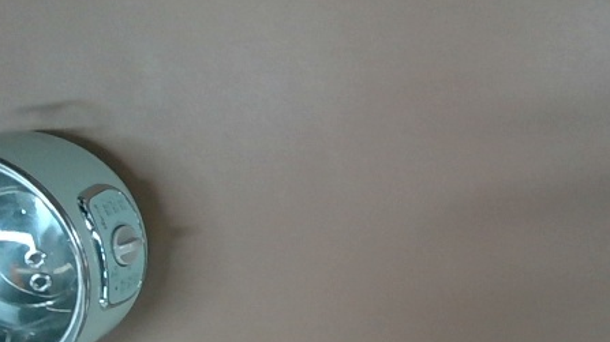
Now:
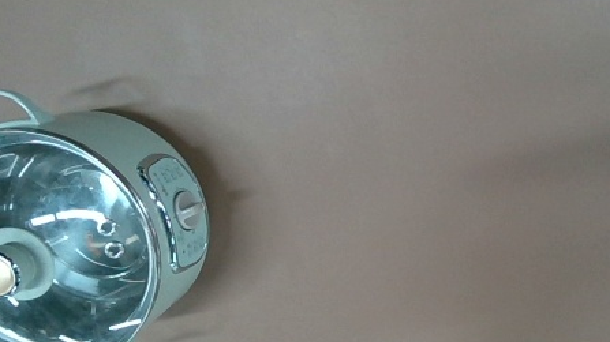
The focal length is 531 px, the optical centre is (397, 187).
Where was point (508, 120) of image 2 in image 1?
[458, 185]
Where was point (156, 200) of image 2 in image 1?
[92, 231]
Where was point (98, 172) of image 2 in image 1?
[34, 196]
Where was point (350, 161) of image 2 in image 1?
[299, 209]
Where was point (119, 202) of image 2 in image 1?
[52, 228]
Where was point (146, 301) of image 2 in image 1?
[69, 336]
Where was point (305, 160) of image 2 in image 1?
[254, 203]
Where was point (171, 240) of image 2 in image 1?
[103, 274]
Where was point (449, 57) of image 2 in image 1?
[407, 119]
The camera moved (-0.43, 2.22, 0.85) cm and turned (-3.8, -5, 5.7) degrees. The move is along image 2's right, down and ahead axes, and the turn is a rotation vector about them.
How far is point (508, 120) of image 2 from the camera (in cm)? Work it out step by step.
In image 1: (458, 185)
Lens distortion: small
With the camera's turn undone = (458, 185) rotated by (3.8, 5, -5.7) degrees = (503, 141)
Disparity in y = 141 - 120 = 21 px
Pixels from centre = 141 - 187 = -46 px
Depth = (focal length * move down - pixels from centre * move ahead) / disparity = (531 * 2.22 - (-46) * 0.85) / 21 = (1178.82 - (-39.1)) / 21 = 1217.92 / 21 = 58.0 cm
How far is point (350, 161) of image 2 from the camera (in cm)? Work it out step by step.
In image 1: (299, 209)
Lens distortion: small
With the camera's turn undone = (299, 209) rotated by (3.8, 5, -5.7) degrees = (347, 181)
Disparity in y = 181 - 161 = 20 px
Pixels from centre = 181 - 187 = -6 px
Depth = (focal length * move down - pixels from centre * move ahead) / disparity = (531 * 2.22 - (-6) * 0.85) / 20 = (1178.82 - (-5.1)) / 20 = 1183.92 / 20 = 59.2 cm
